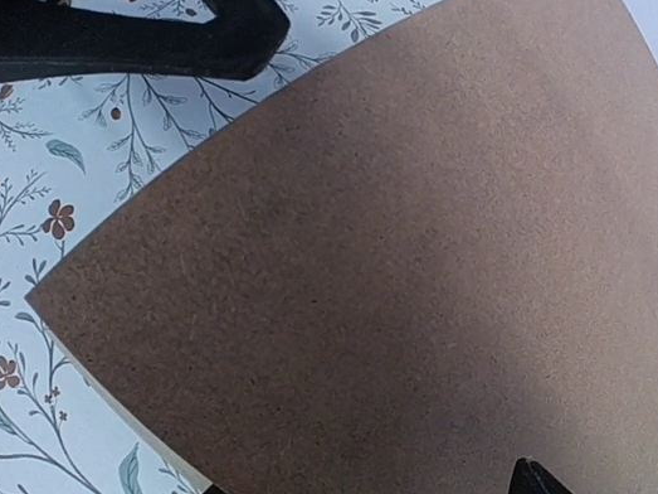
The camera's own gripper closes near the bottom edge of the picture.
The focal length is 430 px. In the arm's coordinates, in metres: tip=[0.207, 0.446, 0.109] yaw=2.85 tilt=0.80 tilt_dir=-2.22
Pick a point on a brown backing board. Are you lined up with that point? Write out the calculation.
Brown backing board: at (432, 271)
Where the gripper would land if it went straight down: (375, 485)
Gap right in the image: about 0.016 m
Gap up in the image: about 0.056 m
Image right, in the arm's axes = (cos(yaw), sin(yaw)) = (cos(2.85), sin(2.85)) = (-0.958, 0.287)
Image up, in the arm's axes = (-sin(yaw), cos(yaw)) = (-0.287, -0.958)
Move = gap right * image right + gap up * image up = 0.016 * (-0.958, 0.287) + 0.056 * (-0.287, -0.958) = (-0.031, -0.049) m
New position = tip + move = (0.207, 0.446) + (-0.031, -0.049) = (0.176, 0.397) m
Distance to move = sqrt((-0.031)^2 + (-0.049)^2) = 0.058 m
Lined up (within 0.02 m)? 0.058 >= 0.02, so no
